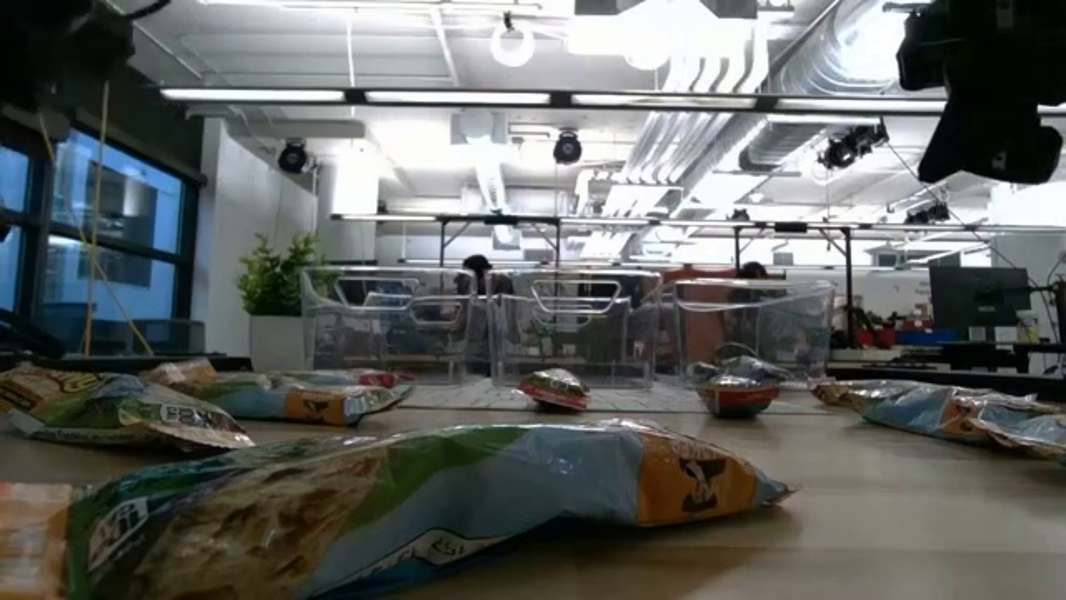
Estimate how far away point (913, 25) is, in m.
0.407
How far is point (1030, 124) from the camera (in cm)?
36.1
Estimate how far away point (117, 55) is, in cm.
43.5
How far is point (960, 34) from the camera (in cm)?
38.8
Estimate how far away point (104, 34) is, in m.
0.421
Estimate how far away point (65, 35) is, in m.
0.361
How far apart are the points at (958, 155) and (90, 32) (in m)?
0.636
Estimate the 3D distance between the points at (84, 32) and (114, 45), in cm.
1.9
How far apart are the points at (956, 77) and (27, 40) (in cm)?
60.5
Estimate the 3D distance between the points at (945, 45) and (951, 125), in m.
0.076
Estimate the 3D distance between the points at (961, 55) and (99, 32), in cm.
65.2
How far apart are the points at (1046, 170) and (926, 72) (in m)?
0.112
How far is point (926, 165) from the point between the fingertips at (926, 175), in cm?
0.7
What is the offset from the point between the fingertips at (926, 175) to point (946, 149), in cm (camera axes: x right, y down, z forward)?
0.7, -1.6, -0.9
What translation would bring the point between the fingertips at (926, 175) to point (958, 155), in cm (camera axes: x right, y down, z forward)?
1.1, -1.0, -1.4
